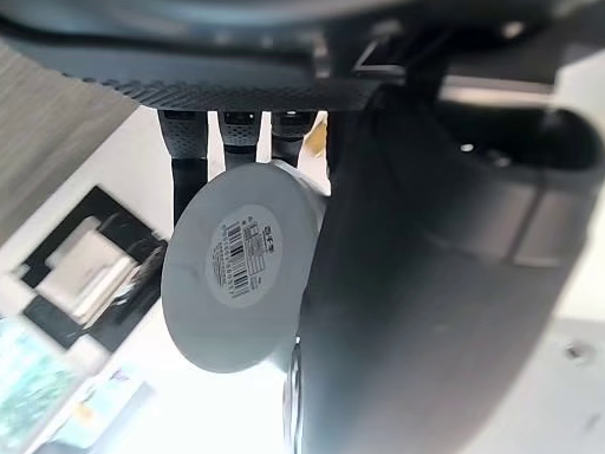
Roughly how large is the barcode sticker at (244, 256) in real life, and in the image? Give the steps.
Real size ≈ 3.1 cm
Edge pixels: (244, 207), (244, 306)
Size in the image = 306 - 207 = 99 px
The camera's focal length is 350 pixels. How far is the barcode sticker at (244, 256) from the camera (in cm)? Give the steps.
Depth = focal length * real size / size in the image = 350 * 3.1 / 99 = 11.0 cm
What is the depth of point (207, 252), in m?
0.124
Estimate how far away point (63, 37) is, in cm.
5.2
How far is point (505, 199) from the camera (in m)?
0.041
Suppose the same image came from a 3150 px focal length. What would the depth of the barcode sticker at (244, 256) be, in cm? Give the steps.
Depth = focal length * real size / size in the image = 3150 * 3.1 / 99 = 98.6 cm
